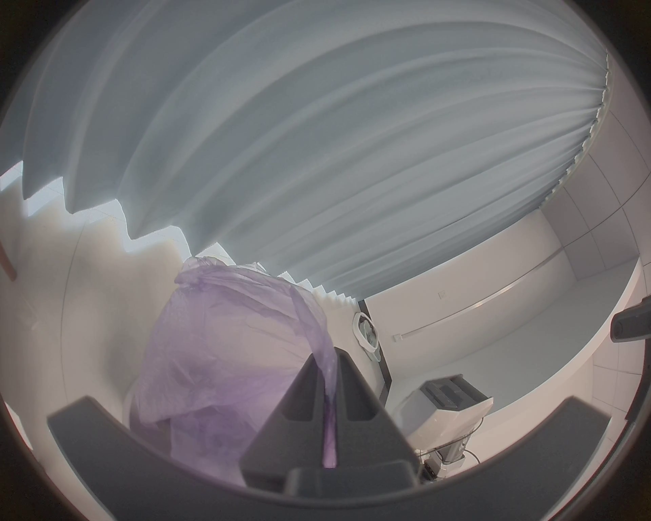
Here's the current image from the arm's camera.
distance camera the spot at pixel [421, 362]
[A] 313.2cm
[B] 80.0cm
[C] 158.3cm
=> [C] 158.3cm
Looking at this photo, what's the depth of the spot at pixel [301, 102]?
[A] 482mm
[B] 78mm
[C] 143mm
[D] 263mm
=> [D] 263mm
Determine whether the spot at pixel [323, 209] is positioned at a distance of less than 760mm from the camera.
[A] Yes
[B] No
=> [A] Yes
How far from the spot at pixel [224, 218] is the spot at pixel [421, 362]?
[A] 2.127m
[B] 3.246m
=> [A] 2.127m
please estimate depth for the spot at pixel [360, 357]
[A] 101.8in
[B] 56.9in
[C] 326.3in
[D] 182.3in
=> [B] 56.9in
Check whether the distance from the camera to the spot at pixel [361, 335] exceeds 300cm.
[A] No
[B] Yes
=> [A] No
